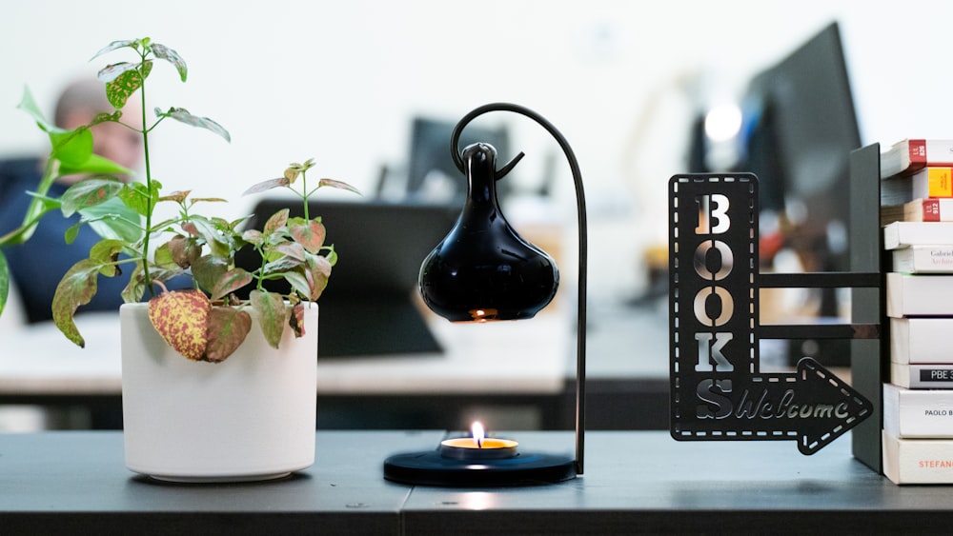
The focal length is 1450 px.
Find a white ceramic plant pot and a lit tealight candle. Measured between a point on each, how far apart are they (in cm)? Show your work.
White ceramic plant pot: at (218, 405), depth ≈ 72.5 cm
Lit tealight candle: at (478, 446), depth ≈ 75.8 cm
Gap in the image plane ≈ 13.2 cm
Depth gap = 75.8 - 72.5 = 3.3 cm
Distance = √(gap in the image plane² + depth gap²) = √(13.2² + 3.3²) = 13.6 cm
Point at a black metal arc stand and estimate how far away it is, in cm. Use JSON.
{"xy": [530, 460], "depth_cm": 74.3}
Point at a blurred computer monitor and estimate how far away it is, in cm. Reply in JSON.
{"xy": [806, 159], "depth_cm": 149.8}
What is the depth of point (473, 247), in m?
0.728
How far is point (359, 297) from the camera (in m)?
1.434
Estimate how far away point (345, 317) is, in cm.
141.1
